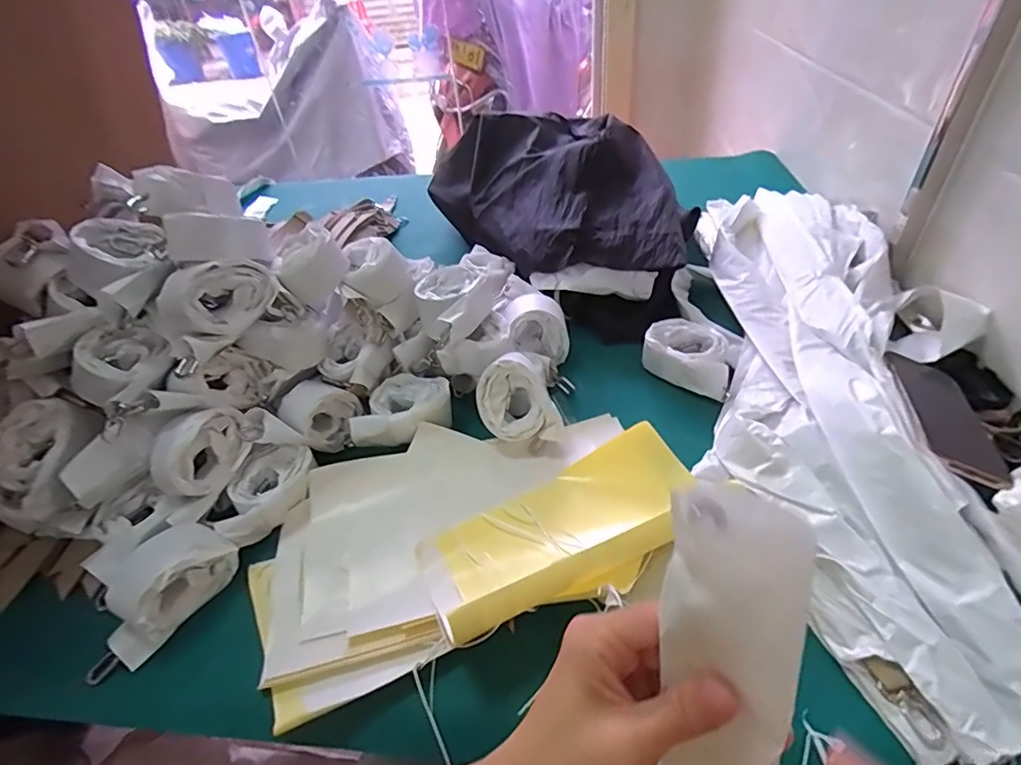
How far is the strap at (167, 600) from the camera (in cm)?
46.2
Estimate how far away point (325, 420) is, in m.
0.565
